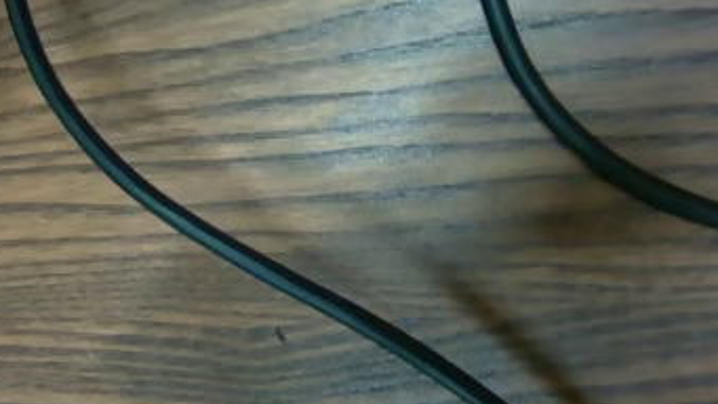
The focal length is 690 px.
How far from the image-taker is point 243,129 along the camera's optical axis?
0.151m

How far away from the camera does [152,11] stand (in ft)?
0.493

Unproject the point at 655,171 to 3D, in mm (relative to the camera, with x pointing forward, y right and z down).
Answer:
(138, 55, -6)

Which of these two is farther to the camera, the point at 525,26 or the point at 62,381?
the point at 62,381

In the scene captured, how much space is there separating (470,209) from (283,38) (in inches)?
2.10

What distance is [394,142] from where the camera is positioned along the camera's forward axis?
145mm

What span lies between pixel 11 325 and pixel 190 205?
0.063 m

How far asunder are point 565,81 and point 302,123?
53 millimetres

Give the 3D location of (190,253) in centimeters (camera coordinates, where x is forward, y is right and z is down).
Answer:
(15.7, -4.0, 1.2)

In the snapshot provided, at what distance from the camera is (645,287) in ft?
0.463

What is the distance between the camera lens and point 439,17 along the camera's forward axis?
140mm

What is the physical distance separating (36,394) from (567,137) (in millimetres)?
143

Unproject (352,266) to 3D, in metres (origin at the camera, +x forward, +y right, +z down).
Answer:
(0.151, -0.002, 0.014)

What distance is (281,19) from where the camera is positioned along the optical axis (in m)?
0.146

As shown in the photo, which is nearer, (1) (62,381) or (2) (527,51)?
(2) (527,51)

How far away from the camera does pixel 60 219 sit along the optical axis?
0.532 feet

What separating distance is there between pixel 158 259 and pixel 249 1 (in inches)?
2.51

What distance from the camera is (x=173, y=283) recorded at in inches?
6.25

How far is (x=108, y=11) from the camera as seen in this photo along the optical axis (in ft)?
0.499
